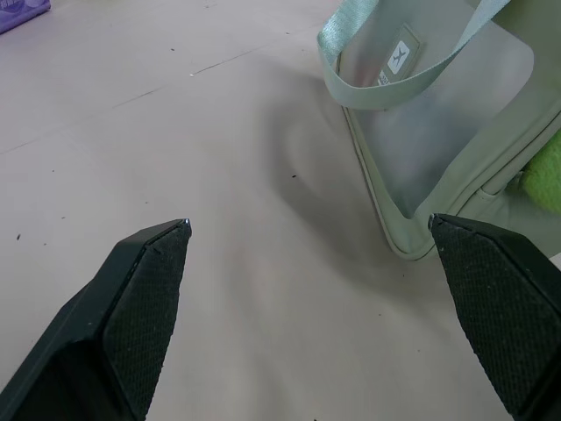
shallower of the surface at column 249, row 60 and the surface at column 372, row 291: The surface at column 372, row 291.
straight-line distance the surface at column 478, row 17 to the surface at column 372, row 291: 0.143m.
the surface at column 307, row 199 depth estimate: 0.250m.
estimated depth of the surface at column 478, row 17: 0.129m.
